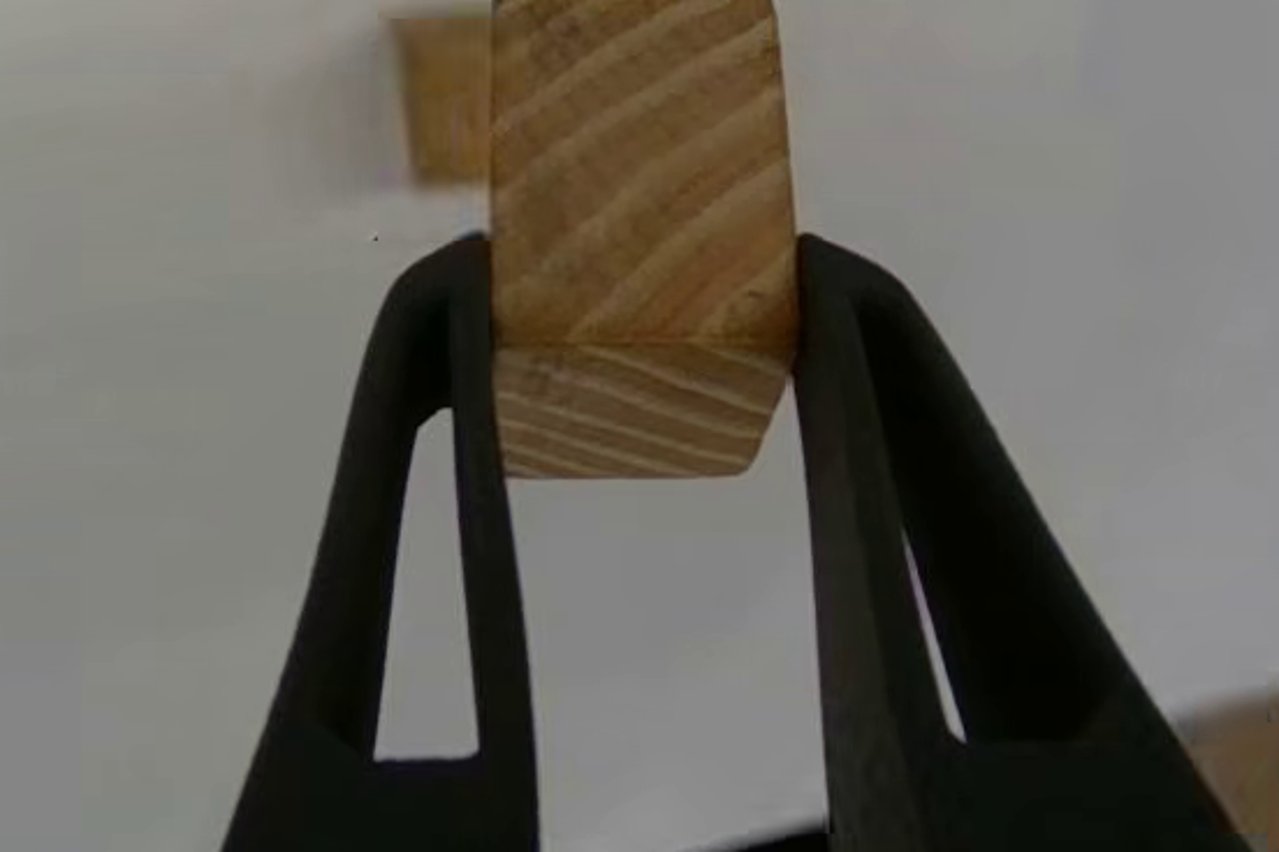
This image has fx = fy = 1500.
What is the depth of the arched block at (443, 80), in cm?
31.4
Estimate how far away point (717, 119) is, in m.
0.125
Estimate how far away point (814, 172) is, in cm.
34.3
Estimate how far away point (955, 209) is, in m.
0.352
